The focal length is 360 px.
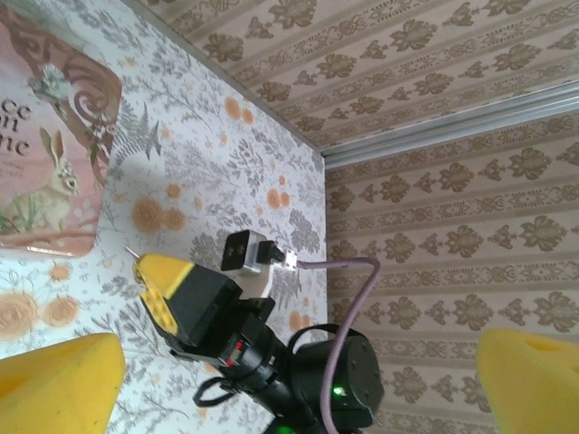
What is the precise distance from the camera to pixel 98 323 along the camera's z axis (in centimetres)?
37.4

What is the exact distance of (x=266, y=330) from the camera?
0.29 metres

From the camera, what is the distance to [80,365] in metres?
0.08

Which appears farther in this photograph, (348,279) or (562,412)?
(348,279)

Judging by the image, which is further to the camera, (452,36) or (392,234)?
(392,234)

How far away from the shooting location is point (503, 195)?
2.302ft

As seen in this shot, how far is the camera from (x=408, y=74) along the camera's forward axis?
64.7 cm

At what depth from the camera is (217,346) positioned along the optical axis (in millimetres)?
265

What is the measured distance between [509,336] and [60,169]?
316mm

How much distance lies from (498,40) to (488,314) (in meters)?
0.48

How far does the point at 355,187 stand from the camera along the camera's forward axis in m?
0.89

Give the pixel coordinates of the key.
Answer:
(133, 253)

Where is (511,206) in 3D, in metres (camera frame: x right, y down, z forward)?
(0.436, -0.021, 0.690)

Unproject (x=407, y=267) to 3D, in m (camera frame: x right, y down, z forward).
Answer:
(0.257, 0.110, 0.772)

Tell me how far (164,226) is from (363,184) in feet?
1.81

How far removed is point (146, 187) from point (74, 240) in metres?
0.17

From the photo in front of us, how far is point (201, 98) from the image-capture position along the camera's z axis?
0.56 metres

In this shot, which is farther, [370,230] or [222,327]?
[370,230]
